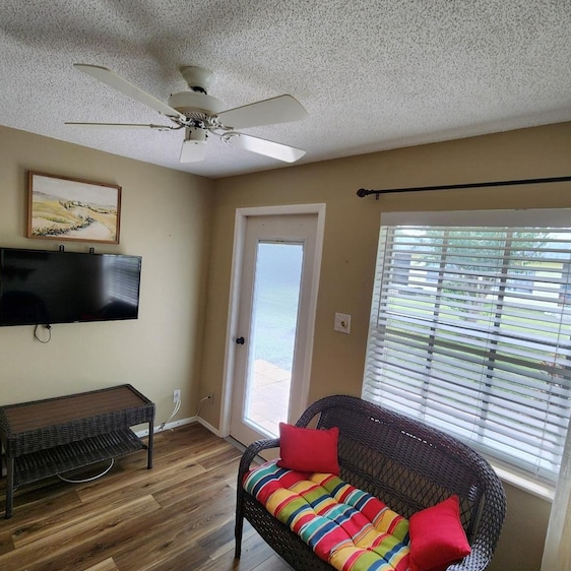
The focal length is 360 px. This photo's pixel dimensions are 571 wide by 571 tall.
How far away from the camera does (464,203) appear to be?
1.91m

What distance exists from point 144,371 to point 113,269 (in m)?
1.02

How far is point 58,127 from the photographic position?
2279 mm

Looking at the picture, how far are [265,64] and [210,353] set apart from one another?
2.77 meters

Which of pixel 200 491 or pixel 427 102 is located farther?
pixel 200 491

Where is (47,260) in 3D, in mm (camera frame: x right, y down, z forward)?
(-1664, -173, 2463)

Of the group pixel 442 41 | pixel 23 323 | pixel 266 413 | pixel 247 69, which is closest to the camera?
pixel 442 41

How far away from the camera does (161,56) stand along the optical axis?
1.31m

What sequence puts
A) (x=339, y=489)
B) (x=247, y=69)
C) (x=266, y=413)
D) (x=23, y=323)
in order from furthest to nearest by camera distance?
(x=266, y=413)
(x=23, y=323)
(x=339, y=489)
(x=247, y=69)

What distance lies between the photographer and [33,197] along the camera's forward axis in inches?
96.9

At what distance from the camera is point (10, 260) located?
232 centimetres

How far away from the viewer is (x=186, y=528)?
223 cm

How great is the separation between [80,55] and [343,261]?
175 cm

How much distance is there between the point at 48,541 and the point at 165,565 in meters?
0.71

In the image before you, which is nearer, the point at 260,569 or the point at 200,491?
the point at 260,569

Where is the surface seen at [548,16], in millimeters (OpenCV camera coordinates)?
(716, -734, 988)

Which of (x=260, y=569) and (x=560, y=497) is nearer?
(x=560, y=497)

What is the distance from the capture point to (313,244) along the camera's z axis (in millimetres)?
2693

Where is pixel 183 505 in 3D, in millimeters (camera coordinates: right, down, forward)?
(-706, 1519, 2440)

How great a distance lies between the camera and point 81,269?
263 centimetres

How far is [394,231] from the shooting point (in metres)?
2.20

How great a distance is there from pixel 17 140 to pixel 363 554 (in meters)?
3.14

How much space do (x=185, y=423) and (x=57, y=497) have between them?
131 cm
